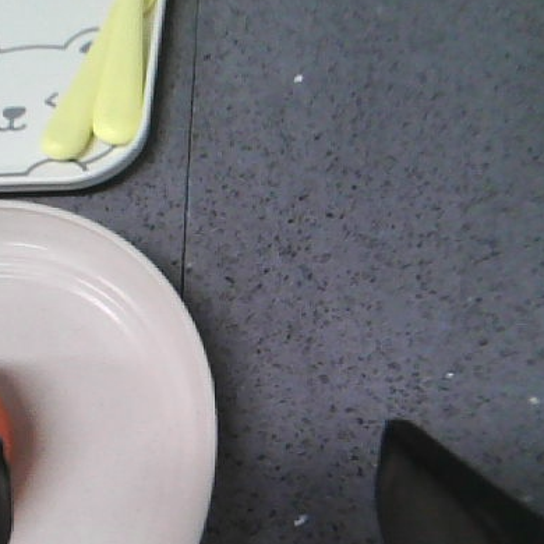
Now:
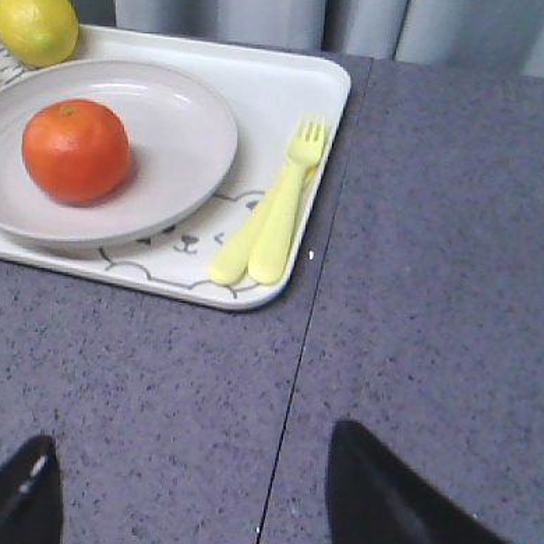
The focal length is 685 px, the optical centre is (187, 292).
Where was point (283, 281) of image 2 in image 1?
[141, 134]
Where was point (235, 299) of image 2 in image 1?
[85, 173]
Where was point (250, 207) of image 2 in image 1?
[84, 50]
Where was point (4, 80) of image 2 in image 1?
out of view
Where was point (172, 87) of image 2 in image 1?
out of view
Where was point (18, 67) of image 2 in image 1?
out of view
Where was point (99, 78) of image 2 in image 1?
out of view
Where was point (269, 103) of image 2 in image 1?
out of view
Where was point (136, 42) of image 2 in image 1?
out of view
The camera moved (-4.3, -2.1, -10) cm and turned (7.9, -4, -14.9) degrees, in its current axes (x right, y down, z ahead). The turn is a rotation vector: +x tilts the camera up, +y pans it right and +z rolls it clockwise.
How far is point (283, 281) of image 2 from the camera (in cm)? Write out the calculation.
In image 1: (141, 134)
Lens distortion: small
With the camera's turn undone = (141, 134) rotated by (-7.9, 4, 14.9) degrees = (218, 230)
Parallax in x = 218 − 283 = -65 px
Pixels from centre = 218 − 187 = 31 px
Depth = (focal length × move right − pixels from centre × move ahead) / parallax = (685 × (-4.3) − 31 × (-10)) / (-65) = (-2945.5 − (-310)) / (-65) = -2635.5 / (-65) = 40.5 cm
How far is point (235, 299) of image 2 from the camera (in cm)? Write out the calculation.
In image 1: (85, 173)
Lens distortion: small
With the camera's turn undone = (85, 173) rotated by (-7.9, 4, 14.9) degrees = (155, 253)
Parallax in x = 155 − 235 = -80 px
Pixels from centre = 155 − 187 = -32 px
Depth = (focal length × move right − pixels from centre × move ahead) / parallax = (685 × (-4.3) − (-32) × (-10)) / (-80) = (-2945.5 − 320) / (-80) = -3265.5 / (-80) = 40.8 cm
